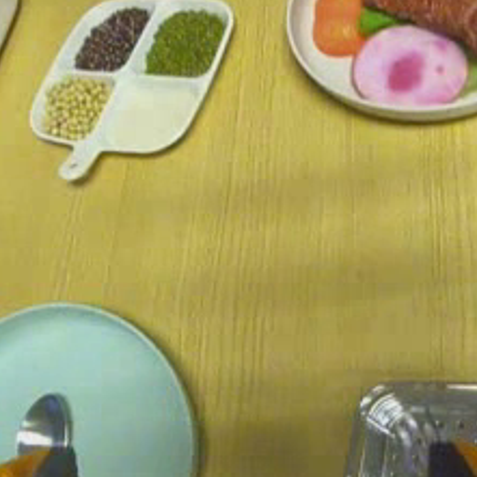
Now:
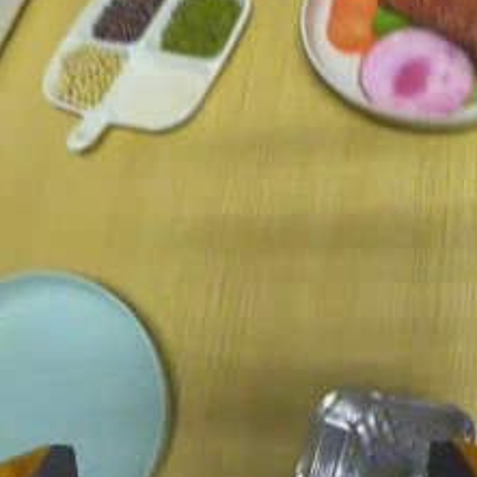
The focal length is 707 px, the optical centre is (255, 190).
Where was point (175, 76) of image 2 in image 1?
[165, 97]
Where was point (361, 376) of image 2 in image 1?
[395, 378]
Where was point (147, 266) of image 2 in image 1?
[156, 288]
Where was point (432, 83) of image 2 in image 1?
[427, 75]
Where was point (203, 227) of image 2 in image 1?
[210, 243]
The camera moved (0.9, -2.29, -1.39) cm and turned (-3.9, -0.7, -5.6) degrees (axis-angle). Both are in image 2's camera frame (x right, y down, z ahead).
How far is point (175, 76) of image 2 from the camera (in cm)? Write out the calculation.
In image 1: (165, 97)
Lens distortion: too large to triangulate
Depth by eye ~ 52.8 cm
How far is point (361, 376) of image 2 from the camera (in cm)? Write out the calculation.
In image 1: (395, 378)
Lens distortion: too large to triangulate
Depth by eye ~ 38.9 cm
